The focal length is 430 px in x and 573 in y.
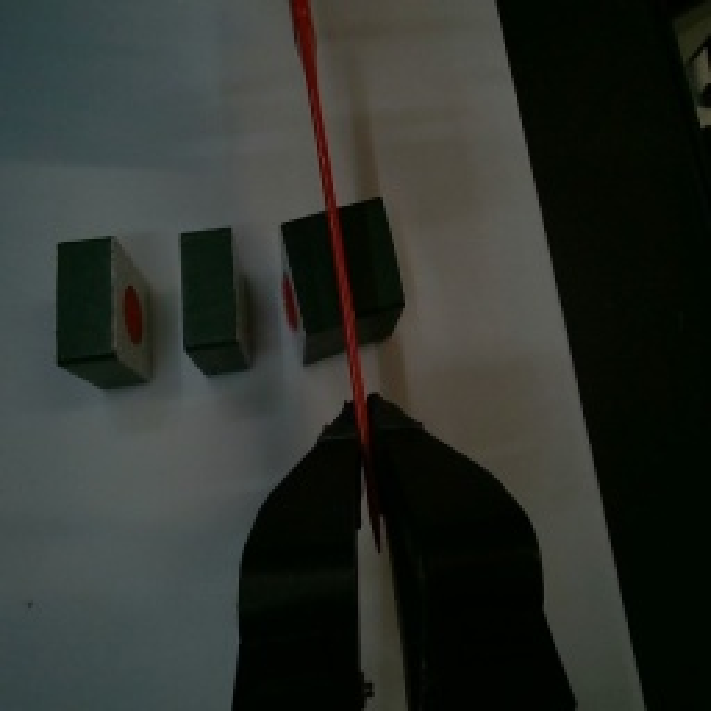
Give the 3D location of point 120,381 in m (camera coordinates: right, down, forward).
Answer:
(-0.097, 0.006, 0.176)

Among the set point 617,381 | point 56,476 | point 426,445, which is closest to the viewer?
point 426,445

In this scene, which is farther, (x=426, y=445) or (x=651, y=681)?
(x=651, y=681)

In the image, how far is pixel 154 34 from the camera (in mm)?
208

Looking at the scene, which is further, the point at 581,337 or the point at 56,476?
the point at 581,337

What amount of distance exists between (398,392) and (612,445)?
0.10m

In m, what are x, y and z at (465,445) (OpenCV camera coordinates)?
(0.048, 0.028, 0.190)

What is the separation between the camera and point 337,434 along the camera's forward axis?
113 mm

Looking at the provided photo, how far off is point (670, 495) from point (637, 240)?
0.09 metres

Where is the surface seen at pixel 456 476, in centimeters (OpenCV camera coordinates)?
(2.1, 1.8, 9.1)

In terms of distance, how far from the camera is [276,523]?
0.08 meters

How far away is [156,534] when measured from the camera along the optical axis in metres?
0.17

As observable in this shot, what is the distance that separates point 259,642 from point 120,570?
0.13 m

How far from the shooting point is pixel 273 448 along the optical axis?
0.600 feet

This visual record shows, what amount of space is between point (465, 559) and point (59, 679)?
6.87 inches

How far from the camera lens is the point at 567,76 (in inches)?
8.82

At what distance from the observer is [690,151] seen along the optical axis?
223 millimetres

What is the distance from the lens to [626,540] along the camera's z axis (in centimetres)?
18.9

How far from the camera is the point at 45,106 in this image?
198 mm

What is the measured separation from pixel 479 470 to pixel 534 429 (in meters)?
0.12

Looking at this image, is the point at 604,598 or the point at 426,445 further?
the point at 604,598

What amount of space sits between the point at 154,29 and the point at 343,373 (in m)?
0.16

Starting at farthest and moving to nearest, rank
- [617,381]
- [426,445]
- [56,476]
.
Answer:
1. [617,381]
2. [56,476]
3. [426,445]
